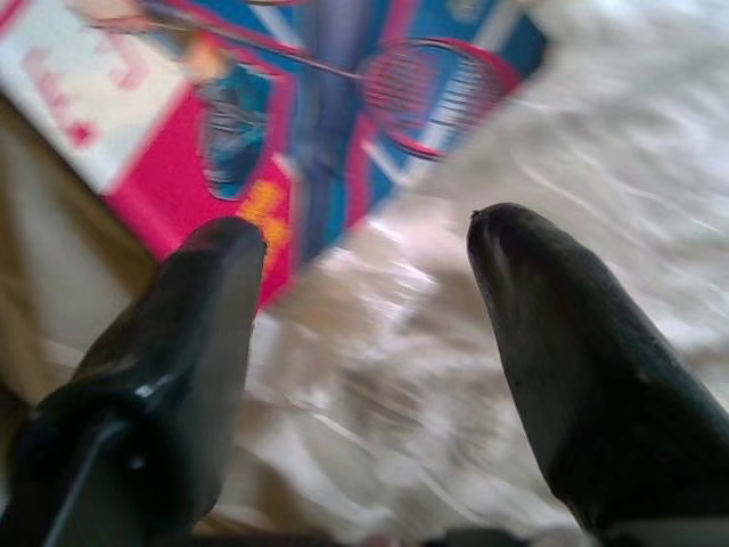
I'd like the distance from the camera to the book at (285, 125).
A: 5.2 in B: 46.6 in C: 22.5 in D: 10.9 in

A

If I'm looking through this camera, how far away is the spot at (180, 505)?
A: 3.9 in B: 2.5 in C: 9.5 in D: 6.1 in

B

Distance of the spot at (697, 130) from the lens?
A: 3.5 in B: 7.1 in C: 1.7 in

B

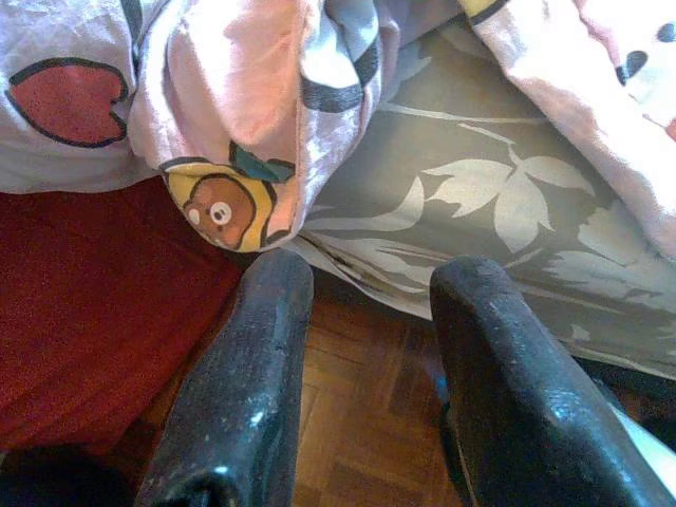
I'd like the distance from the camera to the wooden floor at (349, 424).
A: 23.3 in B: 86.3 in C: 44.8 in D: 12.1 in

A

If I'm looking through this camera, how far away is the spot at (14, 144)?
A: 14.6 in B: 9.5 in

B

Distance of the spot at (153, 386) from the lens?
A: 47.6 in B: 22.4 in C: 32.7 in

B

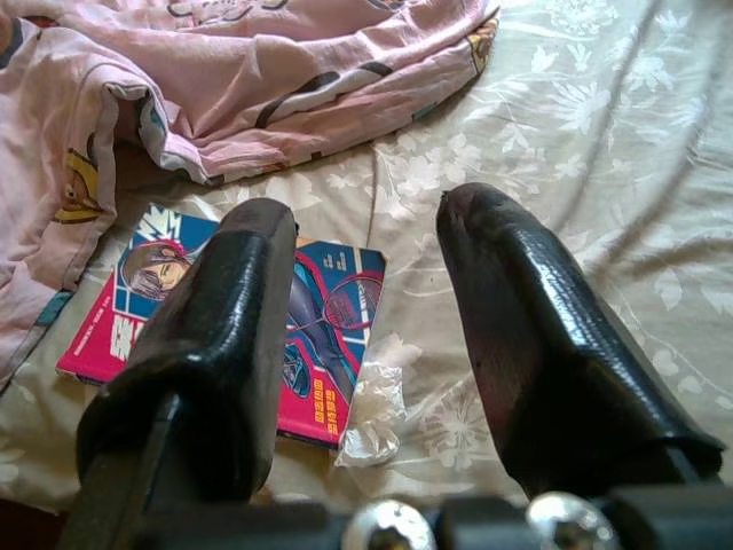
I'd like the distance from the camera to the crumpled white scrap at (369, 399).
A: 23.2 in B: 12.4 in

B

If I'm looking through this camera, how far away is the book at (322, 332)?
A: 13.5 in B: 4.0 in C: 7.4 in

A

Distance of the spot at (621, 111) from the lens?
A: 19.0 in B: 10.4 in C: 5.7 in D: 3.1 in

A

